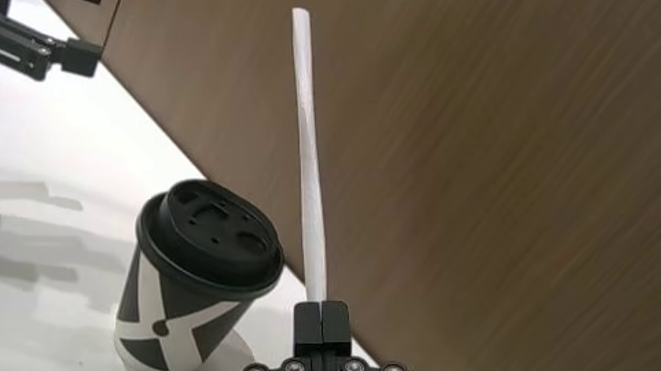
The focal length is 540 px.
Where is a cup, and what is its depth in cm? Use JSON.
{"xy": [208, 257], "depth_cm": 28.6}
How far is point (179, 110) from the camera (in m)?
0.61
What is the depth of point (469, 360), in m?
0.40
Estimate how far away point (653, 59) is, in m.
0.32
